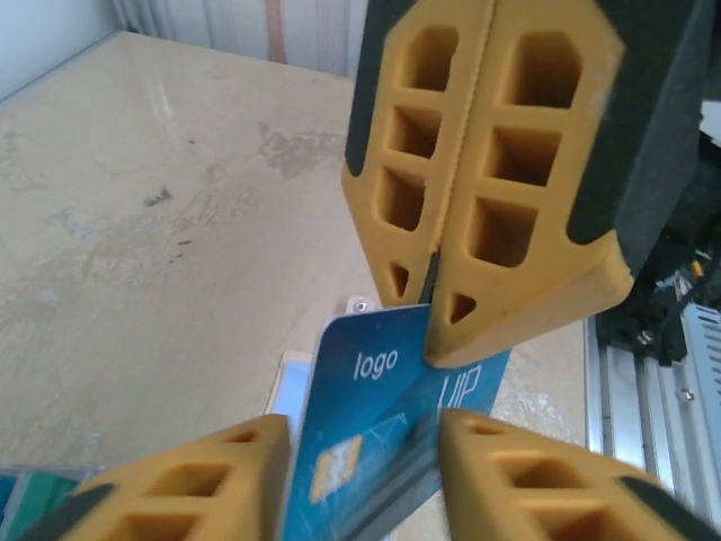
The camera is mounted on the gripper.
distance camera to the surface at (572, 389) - 34.7 cm.
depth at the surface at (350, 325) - 6.2 cm.
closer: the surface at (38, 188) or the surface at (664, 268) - The surface at (664, 268).
